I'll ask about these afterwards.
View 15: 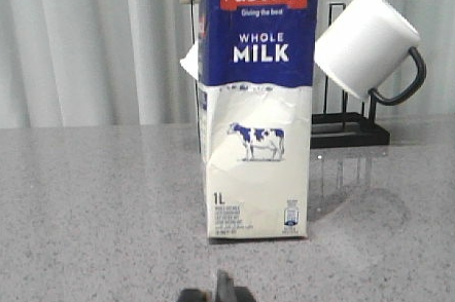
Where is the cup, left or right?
Right
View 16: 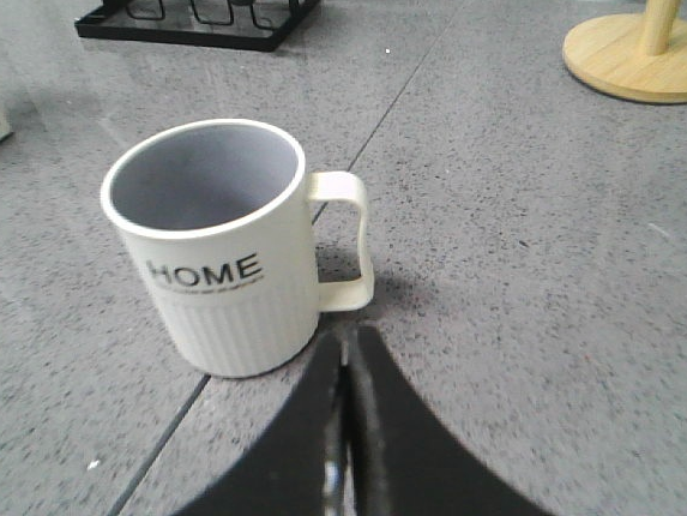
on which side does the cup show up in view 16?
Left
